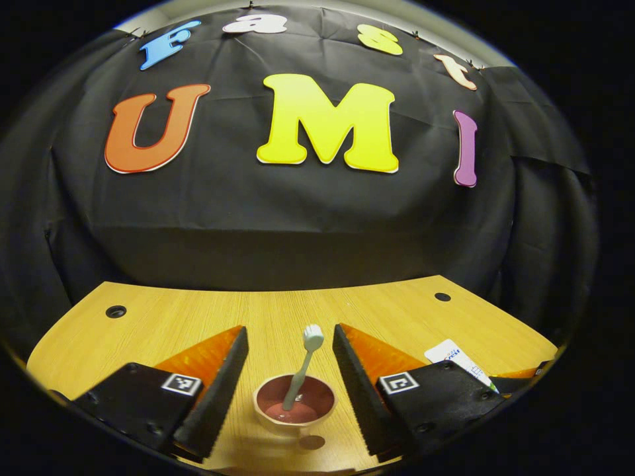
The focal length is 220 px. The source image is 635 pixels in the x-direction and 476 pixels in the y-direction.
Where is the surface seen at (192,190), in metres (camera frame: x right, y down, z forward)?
(-0.262, -0.118, 0.384)

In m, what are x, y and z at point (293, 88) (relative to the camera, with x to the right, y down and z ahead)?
(-0.043, -0.414, 0.389)

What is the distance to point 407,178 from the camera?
0.490 metres

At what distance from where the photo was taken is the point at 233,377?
0.274ft

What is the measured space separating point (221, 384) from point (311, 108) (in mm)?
547

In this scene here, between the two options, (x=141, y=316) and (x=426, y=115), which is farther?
(x=426, y=115)

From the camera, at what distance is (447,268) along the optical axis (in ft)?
1.992

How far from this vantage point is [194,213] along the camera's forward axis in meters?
0.390

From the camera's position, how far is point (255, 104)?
15.31 inches

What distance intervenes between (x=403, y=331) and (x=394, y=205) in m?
0.332

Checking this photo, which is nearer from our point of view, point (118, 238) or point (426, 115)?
point (118, 238)

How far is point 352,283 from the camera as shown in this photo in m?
0.541

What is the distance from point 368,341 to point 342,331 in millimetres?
22

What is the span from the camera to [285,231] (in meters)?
0.454

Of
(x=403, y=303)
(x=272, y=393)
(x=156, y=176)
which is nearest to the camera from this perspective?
(x=272, y=393)

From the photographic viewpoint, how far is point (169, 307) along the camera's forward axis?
0.326 meters

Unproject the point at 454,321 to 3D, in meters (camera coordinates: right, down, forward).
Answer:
(0.311, 0.204, 0.365)

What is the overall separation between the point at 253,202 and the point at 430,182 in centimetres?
46.4

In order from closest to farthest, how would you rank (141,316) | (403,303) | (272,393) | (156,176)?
(272,393)
(141,316)
(156,176)
(403,303)

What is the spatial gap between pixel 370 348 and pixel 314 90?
0.564 metres

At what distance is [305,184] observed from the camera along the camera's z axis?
45.1 cm

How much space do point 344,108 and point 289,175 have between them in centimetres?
24.3
